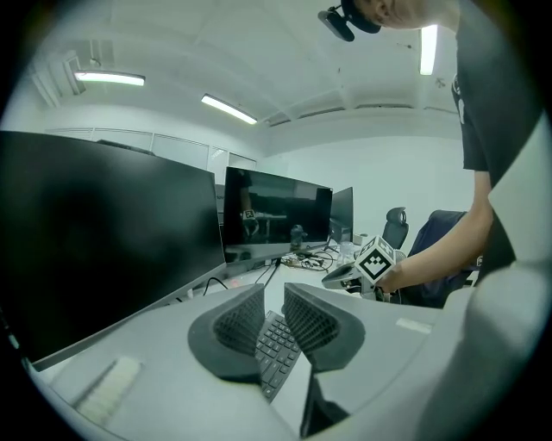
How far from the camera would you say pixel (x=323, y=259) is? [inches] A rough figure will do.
31 inches
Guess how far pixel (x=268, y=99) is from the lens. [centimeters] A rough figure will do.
232 centimeters
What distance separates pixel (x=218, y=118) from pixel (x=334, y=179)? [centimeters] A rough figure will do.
308 centimeters
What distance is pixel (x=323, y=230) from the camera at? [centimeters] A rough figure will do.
75 centimeters
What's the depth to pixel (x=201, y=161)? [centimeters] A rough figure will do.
247 centimeters
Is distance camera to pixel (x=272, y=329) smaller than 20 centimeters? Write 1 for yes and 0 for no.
0
